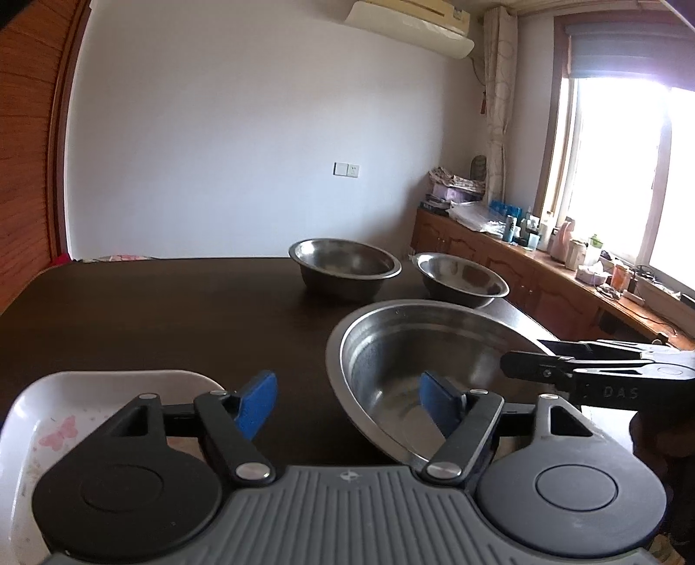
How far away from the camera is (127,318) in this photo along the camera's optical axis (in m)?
0.239

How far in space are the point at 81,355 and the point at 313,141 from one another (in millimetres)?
1872

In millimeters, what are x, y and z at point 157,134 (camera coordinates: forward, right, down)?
(1455, -1141, -974)

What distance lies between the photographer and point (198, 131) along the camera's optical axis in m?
1.534

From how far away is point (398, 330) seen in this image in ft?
0.676

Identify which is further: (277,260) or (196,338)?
(277,260)

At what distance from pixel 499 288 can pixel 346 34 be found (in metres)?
1.993

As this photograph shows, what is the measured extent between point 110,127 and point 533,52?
262.9 centimetres

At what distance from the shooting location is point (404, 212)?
2130mm

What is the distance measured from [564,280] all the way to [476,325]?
1180 millimetres

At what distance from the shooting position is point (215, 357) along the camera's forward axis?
22.4 centimetres

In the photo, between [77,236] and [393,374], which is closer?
[393,374]

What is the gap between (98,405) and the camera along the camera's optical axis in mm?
146

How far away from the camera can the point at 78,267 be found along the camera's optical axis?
12.00 inches

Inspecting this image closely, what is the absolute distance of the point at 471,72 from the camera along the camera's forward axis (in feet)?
5.792

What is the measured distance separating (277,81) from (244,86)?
19.6cm

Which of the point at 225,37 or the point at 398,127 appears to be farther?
the point at 398,127

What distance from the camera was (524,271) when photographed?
1.308 metres

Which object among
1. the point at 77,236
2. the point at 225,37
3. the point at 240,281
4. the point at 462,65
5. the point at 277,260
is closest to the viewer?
the point at 240,281

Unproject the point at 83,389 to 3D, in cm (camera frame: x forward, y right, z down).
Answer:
(14.2, -16.6, 5.5)

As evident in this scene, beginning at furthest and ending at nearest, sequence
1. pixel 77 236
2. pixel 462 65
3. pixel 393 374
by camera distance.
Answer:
pixel 462 65, pixel 77 236, pixel 393 374

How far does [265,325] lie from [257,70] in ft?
6.151

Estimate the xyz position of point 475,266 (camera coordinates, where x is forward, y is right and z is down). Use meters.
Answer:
(0.415, 0.168, -0.046)
